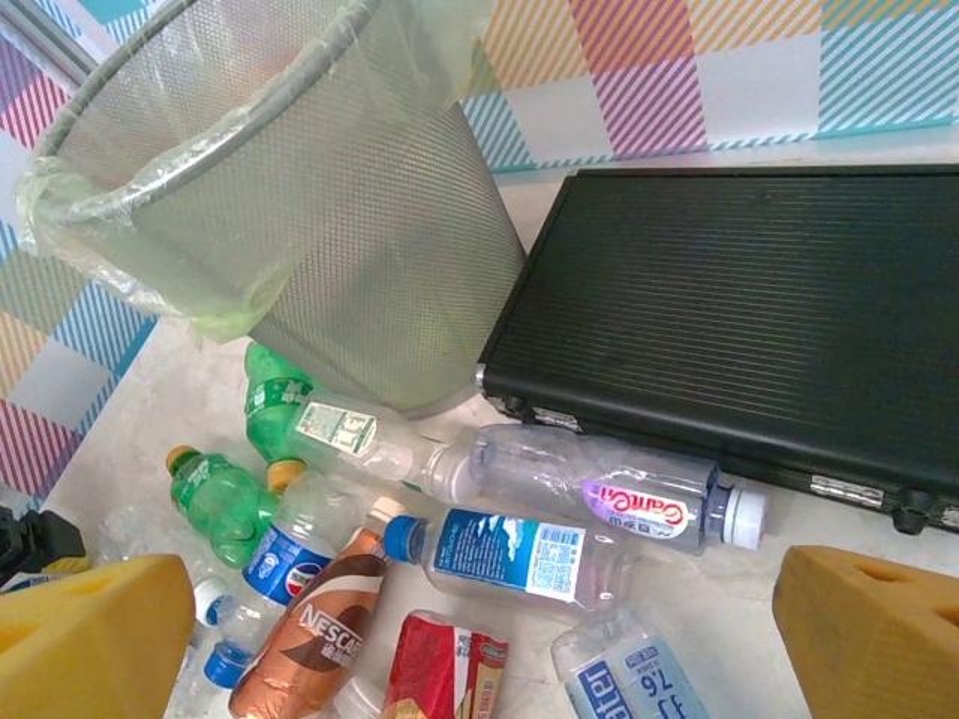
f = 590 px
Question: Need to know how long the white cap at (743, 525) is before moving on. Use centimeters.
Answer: 3.0 centimetres

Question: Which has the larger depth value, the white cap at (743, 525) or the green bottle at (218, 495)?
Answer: the green bottle

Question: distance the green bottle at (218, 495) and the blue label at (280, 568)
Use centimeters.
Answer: 10.1 centimetres

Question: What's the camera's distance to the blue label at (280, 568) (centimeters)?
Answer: 41.2 centimetres

